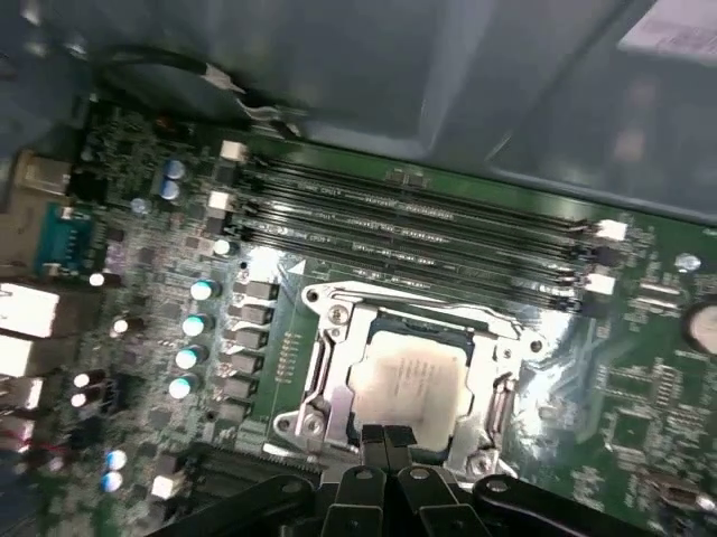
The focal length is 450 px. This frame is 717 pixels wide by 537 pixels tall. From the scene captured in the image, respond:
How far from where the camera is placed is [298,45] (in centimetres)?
11.9

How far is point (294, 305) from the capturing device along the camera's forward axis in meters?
0.188

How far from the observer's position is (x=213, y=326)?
0.625 ft

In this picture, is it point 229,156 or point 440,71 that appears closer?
point 440,71

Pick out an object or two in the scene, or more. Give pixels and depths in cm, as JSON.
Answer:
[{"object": "motherboard", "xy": [627, 369], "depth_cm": 18.1}]

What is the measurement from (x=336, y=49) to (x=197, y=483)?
174mm

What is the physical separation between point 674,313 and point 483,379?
0.084 meters

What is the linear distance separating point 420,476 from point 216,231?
115 millimetres

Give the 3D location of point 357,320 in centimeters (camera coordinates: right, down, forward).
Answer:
(0.1, 1.9, 18.1)

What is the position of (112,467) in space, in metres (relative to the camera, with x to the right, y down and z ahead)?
(-0.102, 0.081, 0.184)

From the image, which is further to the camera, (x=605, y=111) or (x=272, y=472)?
(x=272, y=472)

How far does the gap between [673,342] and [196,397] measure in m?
0.201

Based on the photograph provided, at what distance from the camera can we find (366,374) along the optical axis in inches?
7.08

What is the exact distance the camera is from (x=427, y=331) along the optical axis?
180 mm

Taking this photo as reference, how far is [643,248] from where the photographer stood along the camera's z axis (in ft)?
0.595

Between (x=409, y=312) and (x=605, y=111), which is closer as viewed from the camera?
(x=605, y=111)

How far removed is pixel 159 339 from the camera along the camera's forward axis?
0.192 metres

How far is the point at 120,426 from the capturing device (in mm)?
192
